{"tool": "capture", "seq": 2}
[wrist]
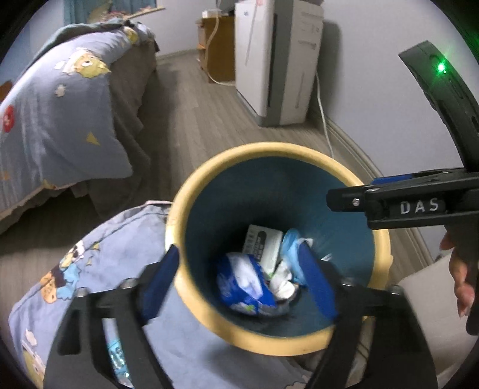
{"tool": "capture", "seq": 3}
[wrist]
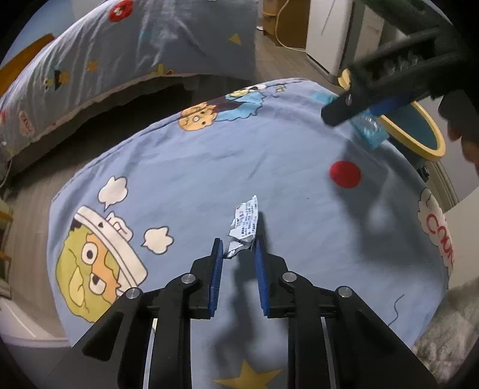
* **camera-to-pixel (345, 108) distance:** 10 cm
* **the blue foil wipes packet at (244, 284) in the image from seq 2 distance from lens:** 24 cm
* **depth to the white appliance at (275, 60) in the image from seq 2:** 50 cm
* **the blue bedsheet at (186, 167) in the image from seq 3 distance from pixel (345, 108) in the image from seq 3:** 16 cm
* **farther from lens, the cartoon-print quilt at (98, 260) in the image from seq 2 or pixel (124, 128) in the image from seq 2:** Pixel (124, 128) in the image from seq 2
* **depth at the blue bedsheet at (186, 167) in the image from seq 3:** 19 cm
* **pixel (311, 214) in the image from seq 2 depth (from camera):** 31 cm
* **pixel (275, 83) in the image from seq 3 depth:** 25 cm
